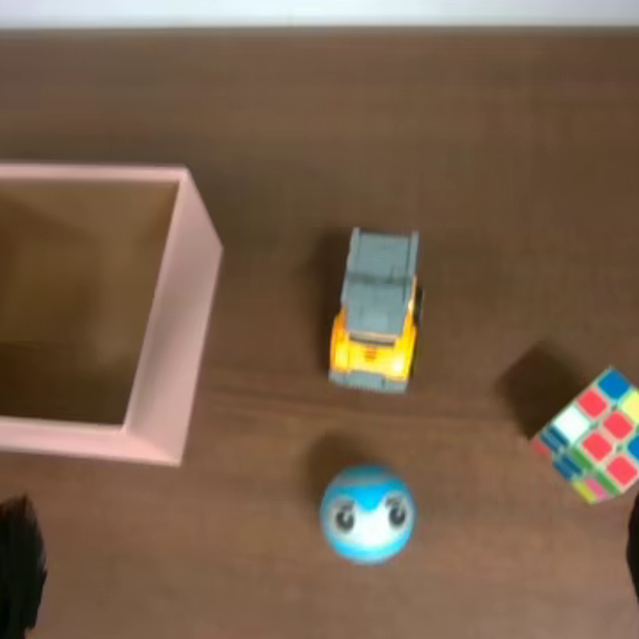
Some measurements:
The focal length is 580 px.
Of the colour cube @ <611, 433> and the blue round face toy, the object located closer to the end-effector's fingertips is the blue round face toy.
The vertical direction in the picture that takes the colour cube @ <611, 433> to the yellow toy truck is up.
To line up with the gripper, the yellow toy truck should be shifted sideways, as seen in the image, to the left.
